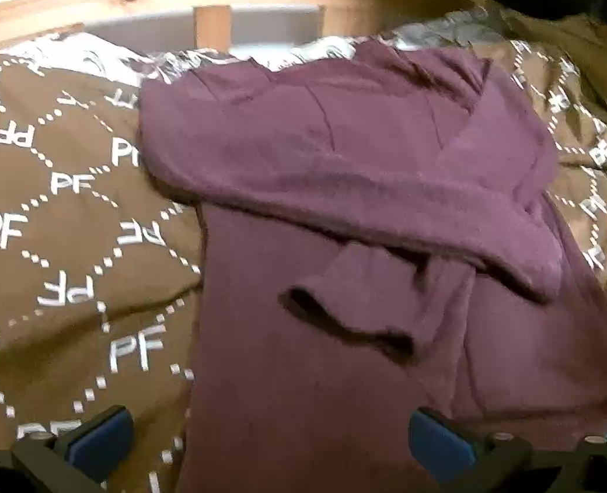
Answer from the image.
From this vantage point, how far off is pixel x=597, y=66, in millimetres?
Approx. 551 millimetres.
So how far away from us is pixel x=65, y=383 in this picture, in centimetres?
Approx. 18.8 centimetres.
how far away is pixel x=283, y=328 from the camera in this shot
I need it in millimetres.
Approx. 243 millimetres.
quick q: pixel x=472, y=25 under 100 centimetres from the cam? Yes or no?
Yes.
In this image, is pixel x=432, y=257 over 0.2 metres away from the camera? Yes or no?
Yes.
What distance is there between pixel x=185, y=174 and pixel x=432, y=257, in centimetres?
Approx. 19.4 centimetres.
